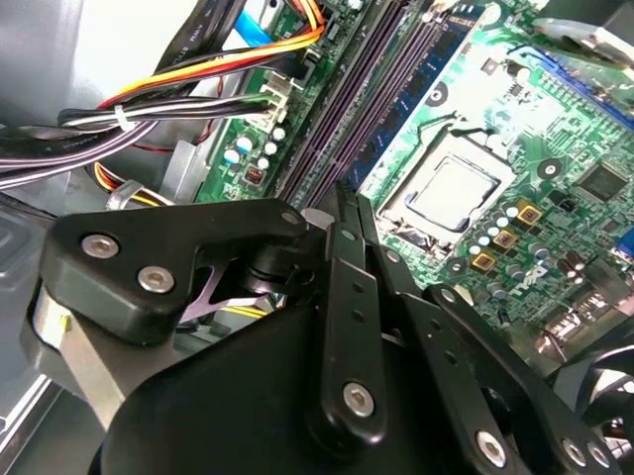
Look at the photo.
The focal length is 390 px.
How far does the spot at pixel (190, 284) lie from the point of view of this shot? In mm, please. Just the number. 76
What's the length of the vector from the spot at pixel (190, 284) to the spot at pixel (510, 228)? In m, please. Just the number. 0.200
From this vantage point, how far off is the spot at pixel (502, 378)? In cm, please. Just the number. 9.7
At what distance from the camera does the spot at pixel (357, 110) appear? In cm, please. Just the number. 18.8
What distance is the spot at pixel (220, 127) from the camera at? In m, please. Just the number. 0.207
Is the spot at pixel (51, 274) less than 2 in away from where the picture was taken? no
